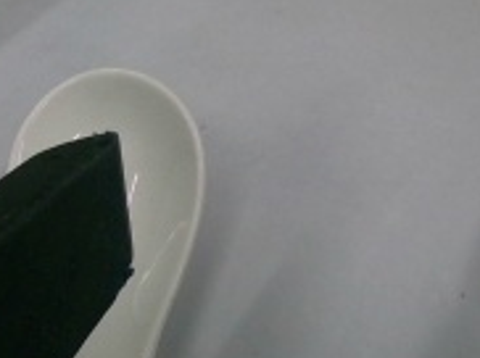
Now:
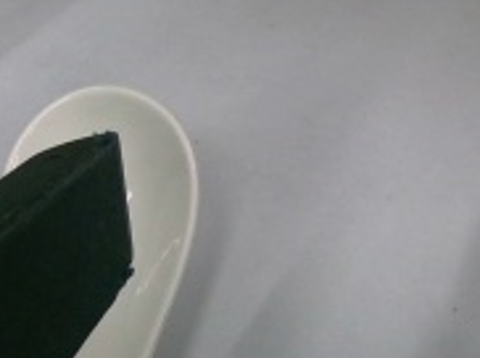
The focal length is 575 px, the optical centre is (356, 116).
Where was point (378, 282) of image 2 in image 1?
[385, 268]
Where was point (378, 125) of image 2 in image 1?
[385, 111]
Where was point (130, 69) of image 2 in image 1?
[136, 54]
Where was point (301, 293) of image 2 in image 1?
[308, 277]
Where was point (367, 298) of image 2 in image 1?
[374, 283]
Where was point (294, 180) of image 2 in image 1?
[300, 165]
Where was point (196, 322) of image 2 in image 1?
[202, 305]
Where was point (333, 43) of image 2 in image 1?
[340, 29]
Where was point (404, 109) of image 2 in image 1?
[411, 95]
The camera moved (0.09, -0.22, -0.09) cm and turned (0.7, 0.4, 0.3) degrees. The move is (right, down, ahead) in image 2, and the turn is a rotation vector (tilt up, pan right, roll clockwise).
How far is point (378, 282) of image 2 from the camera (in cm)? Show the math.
Same point in image 1: (385, 268)
Lens distortion: small
With the camera's turn undone = (385, 268) rotated by (-0.7, -0.4, -0.3) degrees = (382, 275)
Parallax in y = 275 - 282 = -7 px, too small to triangulate
Estimated depth ~ 14.1 cm
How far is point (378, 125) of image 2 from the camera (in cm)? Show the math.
Same point in image 1: (385, 111)
Lens distortion: small
With the camera's turn undone = (385, 111) rotated by (-0.7, -0.4, -0.3) degrees = (381, 118)
Parallax in y = 118 - 125 = -7 px, too small to triangulate
Estimated depth ~ 17.1 cm
